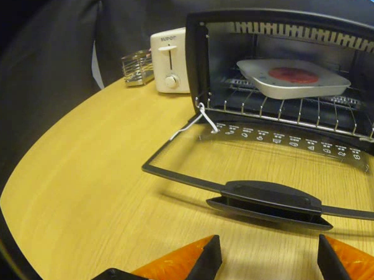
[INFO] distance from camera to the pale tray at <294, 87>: 24.5 centimetres.
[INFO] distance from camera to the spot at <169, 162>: 26.7 centimetres.
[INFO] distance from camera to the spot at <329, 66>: 32.9 centimetres.
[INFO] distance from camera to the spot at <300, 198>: 12.2 centimetres.
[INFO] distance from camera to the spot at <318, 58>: 33.3 centimetres.
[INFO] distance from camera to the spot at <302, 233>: 13.9 centimetres.
